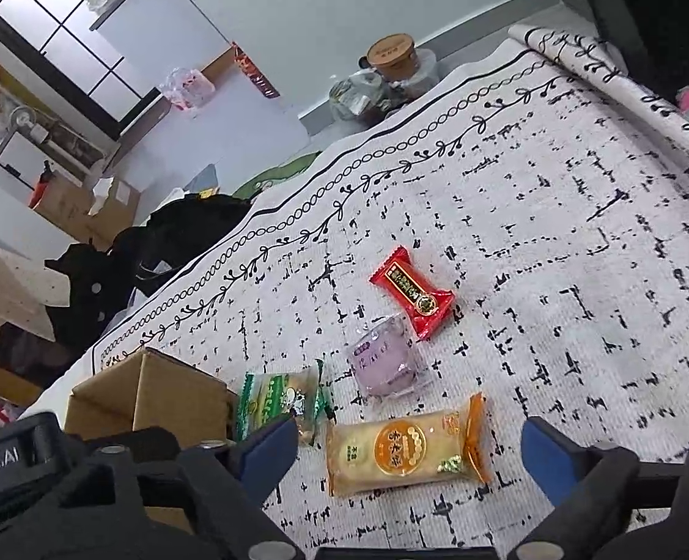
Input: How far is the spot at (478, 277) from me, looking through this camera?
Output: 11 in.
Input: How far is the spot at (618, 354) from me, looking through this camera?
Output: 8 in.
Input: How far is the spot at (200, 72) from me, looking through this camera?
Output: 87 in.
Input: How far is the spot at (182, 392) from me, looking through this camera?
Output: 12 in.
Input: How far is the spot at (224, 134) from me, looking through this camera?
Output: 73 in.
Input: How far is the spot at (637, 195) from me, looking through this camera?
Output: 9 in.
